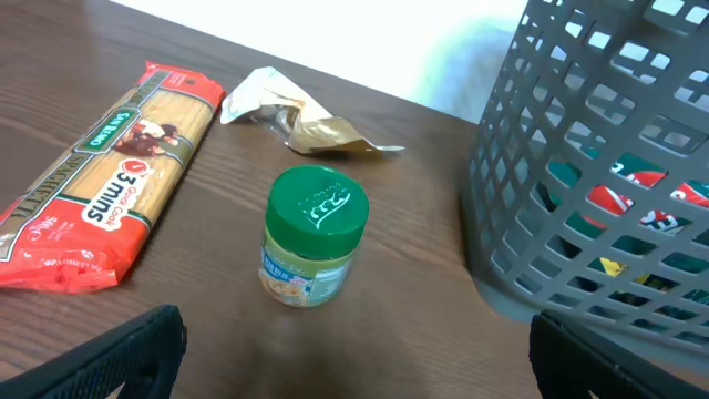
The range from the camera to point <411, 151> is 0.48 metres.
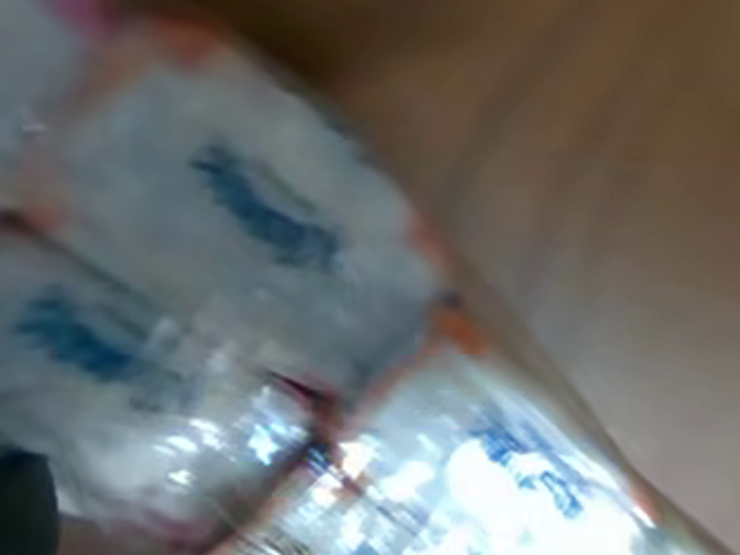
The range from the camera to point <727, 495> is 0.21 metres.
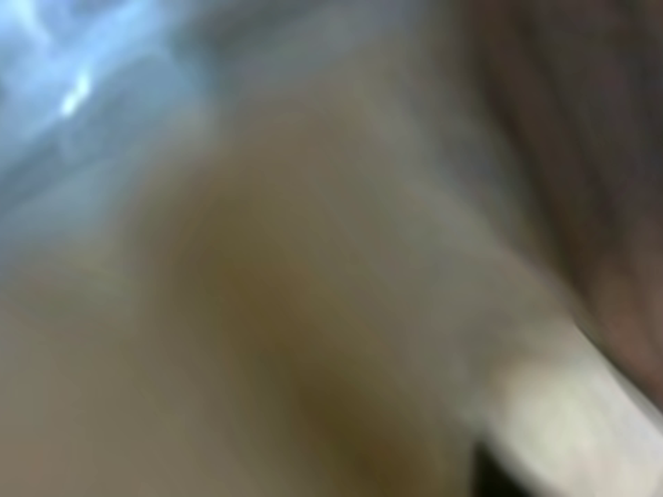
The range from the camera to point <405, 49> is 0.09 metres.
